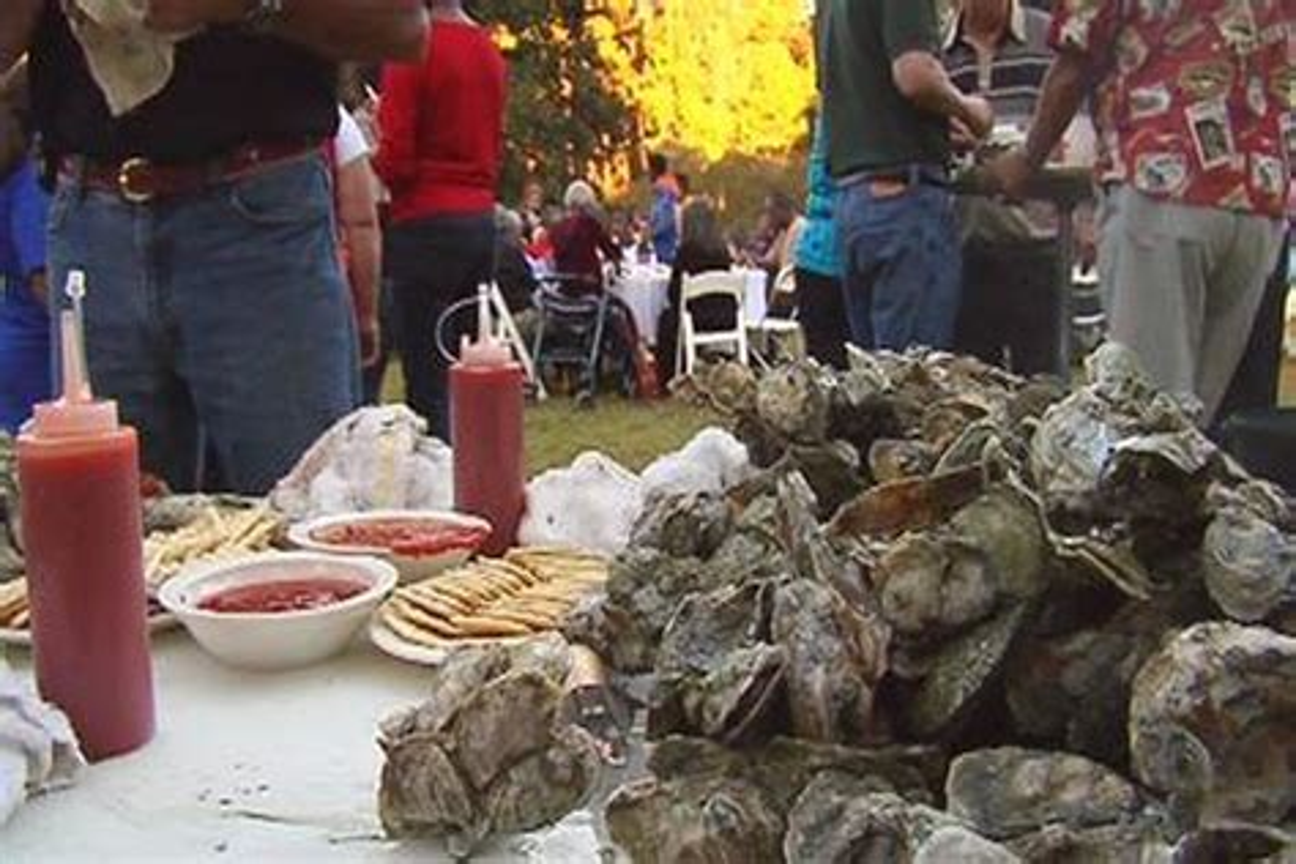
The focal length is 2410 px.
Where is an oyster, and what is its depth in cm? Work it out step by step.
Position in the image: (488, 750)
Opposite edges: (384, 824), (567, 671)
Size in pixels = sqrt((567 - 384)^2 + (824 - 671)^2) = 239 px
True size ≈ 11.1 cm
Distance = focal length * true size / size in pixels = 2410 * 11.1 / 239 = 111.9 cm
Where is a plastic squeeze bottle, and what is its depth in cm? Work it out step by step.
Position in the image: (86, 559)
Opposite edges: (69, 280), (108, 756)
Size in pixels = sqrt((108 - 69)^2 + (756 - 280)^2) = 478 px
True size ≈ 24.4 cm
Distance = focal length * true size / size in pixels = 2410 * 24.4 / 478 = 123.0 cm
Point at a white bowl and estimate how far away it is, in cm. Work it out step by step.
Position in the image: (277, 627)
Opposite edges: (176, 616), (395, 586)
Size in pixels = sqrt((395 - 176)^2 + (616 - 586)^2) = 221 px
True size ≈ 12.5 cm
Distance = focal length * true size / size in pixels = 2410 * 12.5 / 221 = 136.3 cm
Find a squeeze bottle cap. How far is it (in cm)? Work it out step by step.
Position in the image: (75, 381)
Opposite edges: (75, 272), (75, 436)
Size in pixels = 436 - 272 = 164 px
True size ≈ 8.4 cm
Distance = focal length * true size / size in pixels = 2410 * 8.4 / 164 = 123.4 cm
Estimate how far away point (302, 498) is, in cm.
170.3
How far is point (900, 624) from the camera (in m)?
0.999
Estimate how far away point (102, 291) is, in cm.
191.3
